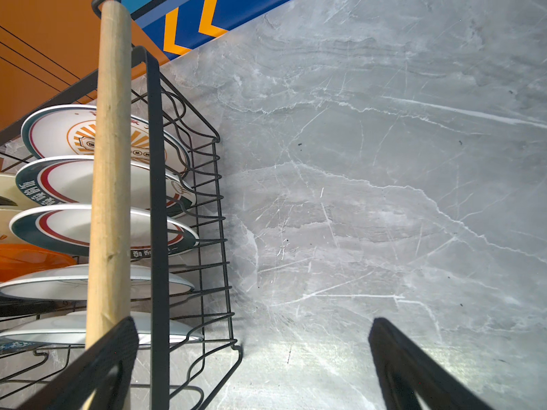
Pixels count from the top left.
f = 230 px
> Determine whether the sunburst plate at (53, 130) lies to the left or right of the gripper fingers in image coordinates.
Left.
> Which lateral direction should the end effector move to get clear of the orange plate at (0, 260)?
Right.
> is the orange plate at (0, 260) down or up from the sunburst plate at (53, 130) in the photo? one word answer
Down.
